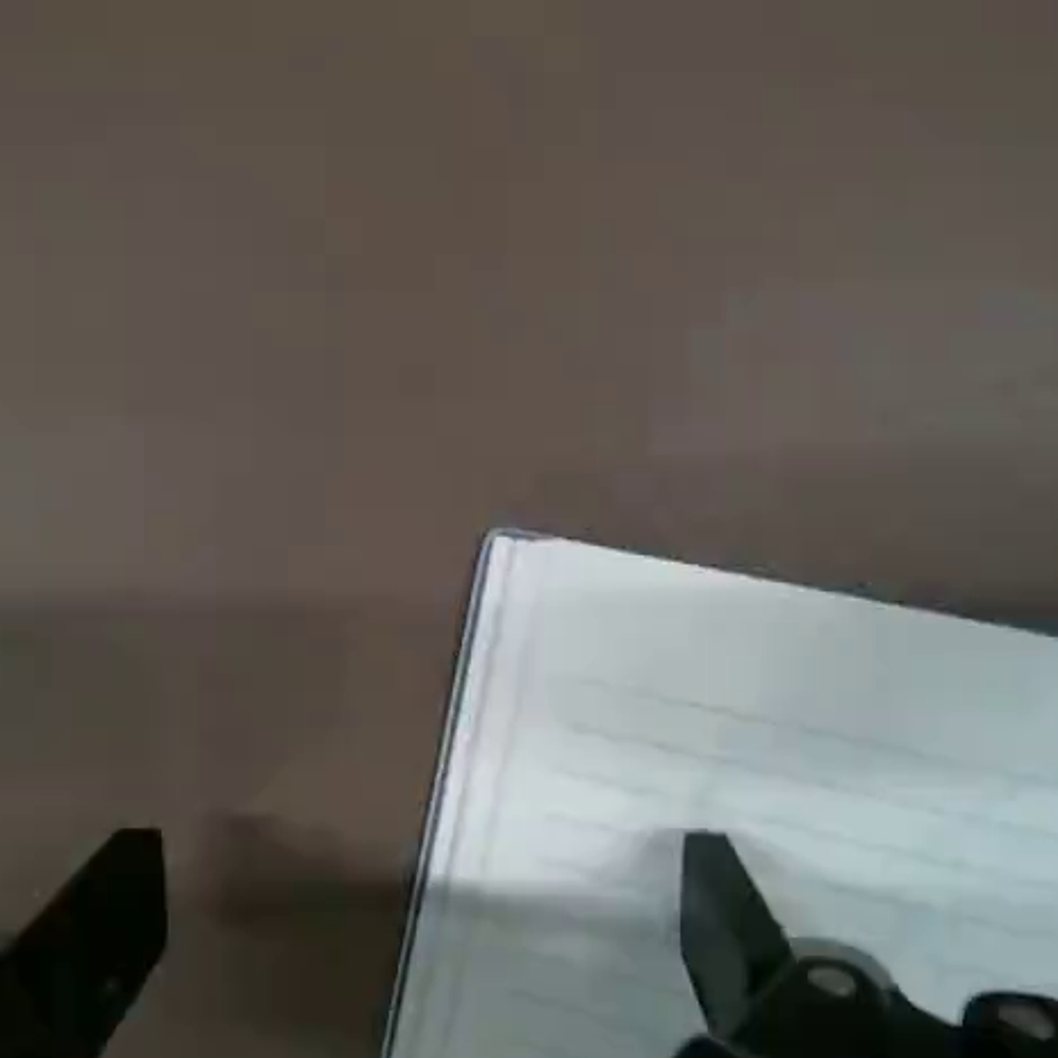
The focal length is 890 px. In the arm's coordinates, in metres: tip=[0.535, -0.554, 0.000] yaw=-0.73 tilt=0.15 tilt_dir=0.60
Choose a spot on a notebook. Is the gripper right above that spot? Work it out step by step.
Notebook: pixel (959, 797)
Going straight down, the gripper lands at: (428, 841)
Gap right in the image ~ 0.093 m
Gap up in the image ~ 0.009 m
Image right, in the arm's axes = (cos(yaw), sin(yaw)) = (cos(-0.73), sin(-0.73)) = (0.745, -0.667)
Image up, in the arm's axes = (-sin(yaw), cos(yaw)) = (0.667, 0.745)
Move = gap right * image right + gap up * image up = 0.093 * (0.745, -0.667) + 0.009 * (0.667, 0.745) = (0.075, -0.055) m
Goal = tip + move = (0.535, -0.554) + (0.075, -0.055) = (0.610, -0.609) m
Distance to move = sqrt(0.075**2 + (-0.055)**2) = 0.093 m
Lined up (within 0.02 m)? 0.093 >= 0.02, so no
